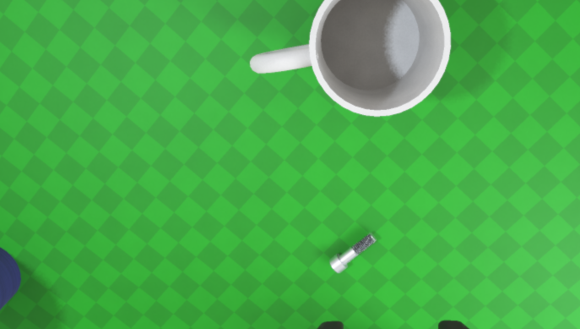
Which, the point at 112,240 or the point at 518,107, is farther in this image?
the point at 112,240

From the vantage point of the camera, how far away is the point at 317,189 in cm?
36.4

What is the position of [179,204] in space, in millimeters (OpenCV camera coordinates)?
(-80, 29, 377)

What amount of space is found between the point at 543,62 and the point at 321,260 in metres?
0.20

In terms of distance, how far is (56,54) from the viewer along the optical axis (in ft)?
1.17

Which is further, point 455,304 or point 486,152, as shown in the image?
point 455,304

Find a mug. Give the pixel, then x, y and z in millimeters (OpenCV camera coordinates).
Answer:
(372, 45), at (53, -77, 331)

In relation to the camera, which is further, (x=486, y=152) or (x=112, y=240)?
(x=112, y=240)

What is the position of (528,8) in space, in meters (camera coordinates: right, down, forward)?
(0.151, -0.099, 0.320)

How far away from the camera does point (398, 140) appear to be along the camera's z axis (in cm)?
35.0

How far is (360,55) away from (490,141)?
0.350 feet

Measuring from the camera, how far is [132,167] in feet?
1.22

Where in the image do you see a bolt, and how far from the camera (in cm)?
(350,253), 36.4 cm

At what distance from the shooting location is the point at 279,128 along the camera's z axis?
0.36 metres

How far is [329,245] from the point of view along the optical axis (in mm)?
375

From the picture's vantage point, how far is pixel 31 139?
374mm

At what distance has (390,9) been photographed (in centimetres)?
32.5

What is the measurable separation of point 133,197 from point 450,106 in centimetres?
23.2

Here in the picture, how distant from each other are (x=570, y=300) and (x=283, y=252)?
21.6 cm
